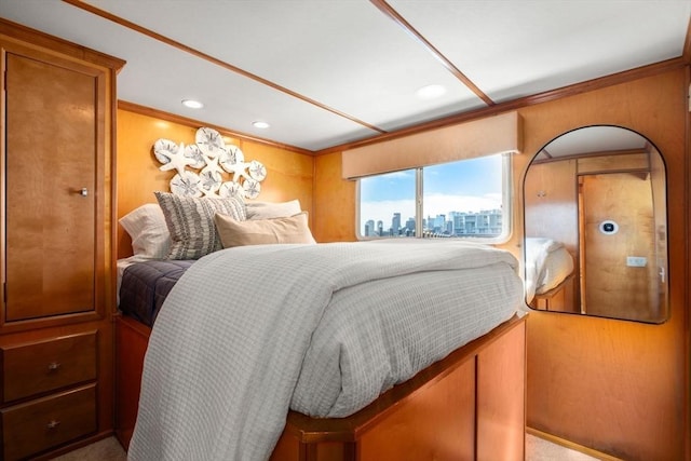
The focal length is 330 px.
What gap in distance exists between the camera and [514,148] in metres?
2.15

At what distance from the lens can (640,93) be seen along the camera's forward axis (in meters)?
1.79

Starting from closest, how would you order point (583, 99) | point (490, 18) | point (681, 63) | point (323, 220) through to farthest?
point (490, 18), point (681, 63), point (583, 99), point (323, 220)

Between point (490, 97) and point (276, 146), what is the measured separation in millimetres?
2001

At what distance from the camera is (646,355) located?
175 centimetres

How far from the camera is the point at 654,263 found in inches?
68.1

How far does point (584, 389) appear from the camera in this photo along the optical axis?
75.4 inches

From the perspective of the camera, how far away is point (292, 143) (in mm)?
3322

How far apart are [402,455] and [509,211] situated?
1.89 m

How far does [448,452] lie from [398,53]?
1.72m

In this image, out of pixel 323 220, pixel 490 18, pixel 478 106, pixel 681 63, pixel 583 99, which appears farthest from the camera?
pixel 323 220

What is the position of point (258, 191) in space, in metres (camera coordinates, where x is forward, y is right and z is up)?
(3.11, -0.82, 0.37)

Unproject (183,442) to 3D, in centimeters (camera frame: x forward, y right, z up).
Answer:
(83, -41, -53)

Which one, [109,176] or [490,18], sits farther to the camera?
[109,176]

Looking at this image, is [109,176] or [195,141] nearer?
[109,176]

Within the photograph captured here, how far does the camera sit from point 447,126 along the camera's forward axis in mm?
2537

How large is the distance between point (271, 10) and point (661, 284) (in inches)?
90.8

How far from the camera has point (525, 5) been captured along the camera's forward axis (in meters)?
1.32

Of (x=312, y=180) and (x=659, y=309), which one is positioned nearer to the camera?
(x=659, y=309)

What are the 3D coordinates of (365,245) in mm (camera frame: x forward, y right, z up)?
(1267, 77, -58)

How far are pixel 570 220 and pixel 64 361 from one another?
9.34 ft

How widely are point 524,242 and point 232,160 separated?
241 centimetres

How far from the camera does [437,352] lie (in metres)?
0.95
